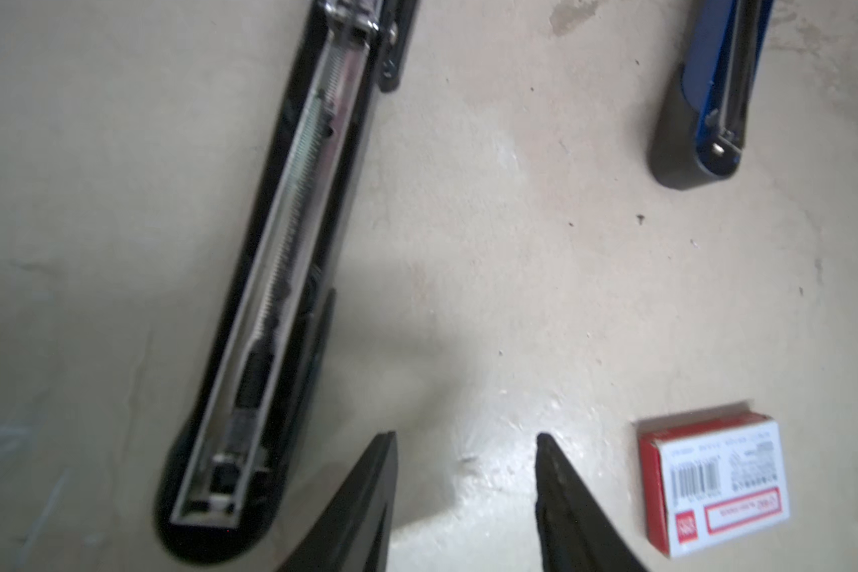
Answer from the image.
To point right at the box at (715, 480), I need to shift 10.6 cm right and 5.2 cm down.
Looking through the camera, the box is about 14.0 cm away.
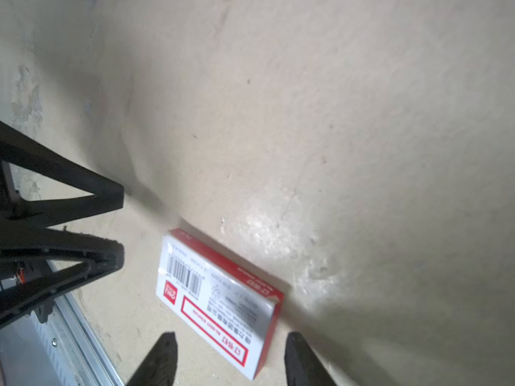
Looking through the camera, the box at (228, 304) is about 11.6 cm away.
